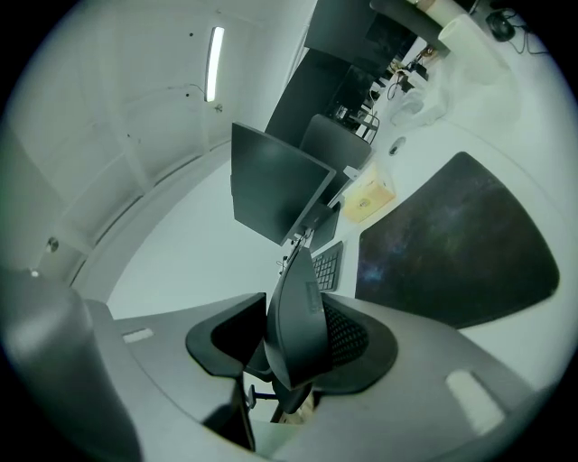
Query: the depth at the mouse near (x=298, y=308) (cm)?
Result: Approx. 8.3 centimetres
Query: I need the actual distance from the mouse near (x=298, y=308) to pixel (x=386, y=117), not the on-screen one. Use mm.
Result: Approx. 712 millimetres
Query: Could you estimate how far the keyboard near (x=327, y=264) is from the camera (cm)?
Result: Approx. 35.6 centimetres
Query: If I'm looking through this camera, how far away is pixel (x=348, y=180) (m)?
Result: Approx. 0.514 metres
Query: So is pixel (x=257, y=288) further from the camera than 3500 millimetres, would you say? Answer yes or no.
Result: No
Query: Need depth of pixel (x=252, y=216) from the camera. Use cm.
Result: Approx. 63.6 centimetres
